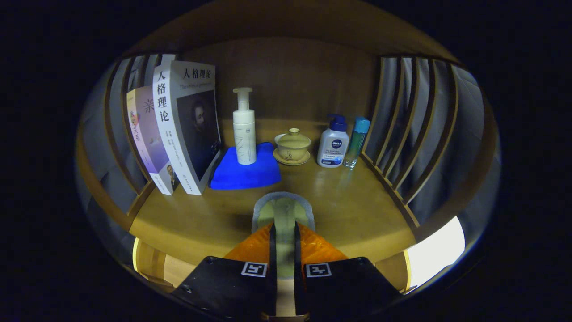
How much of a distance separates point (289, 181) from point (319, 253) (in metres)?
0.212

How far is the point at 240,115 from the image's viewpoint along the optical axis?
24.1cm

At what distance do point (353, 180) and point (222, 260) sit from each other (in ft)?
0.993

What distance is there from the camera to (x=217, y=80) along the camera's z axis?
26.1 centimetres

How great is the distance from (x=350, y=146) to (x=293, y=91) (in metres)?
0.199

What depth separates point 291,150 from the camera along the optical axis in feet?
0.977

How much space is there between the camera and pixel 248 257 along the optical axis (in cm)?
7.6

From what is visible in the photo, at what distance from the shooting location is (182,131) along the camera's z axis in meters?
0.169

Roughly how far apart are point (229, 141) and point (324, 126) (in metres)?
0.260

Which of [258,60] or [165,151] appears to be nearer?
[165,151]

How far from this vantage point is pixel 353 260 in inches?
2.39

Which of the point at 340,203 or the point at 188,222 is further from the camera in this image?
the point at 340,203

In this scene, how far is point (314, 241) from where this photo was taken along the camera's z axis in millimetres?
98

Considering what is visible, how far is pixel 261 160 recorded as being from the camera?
0.304 metres

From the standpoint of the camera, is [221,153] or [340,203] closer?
[340,203]

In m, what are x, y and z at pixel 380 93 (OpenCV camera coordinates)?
(0.229, -0.211, 0.269)

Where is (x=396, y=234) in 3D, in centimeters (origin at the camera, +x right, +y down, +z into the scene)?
(18.4, 13.3, 17.3)

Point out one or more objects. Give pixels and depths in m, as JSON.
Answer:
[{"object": "pump bottle", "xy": [244, 127], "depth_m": 0.255}, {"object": "blue cloth", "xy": [246, 172], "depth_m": 0.264}, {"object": "lidded cup", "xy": [292, 145], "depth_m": 0.295}]
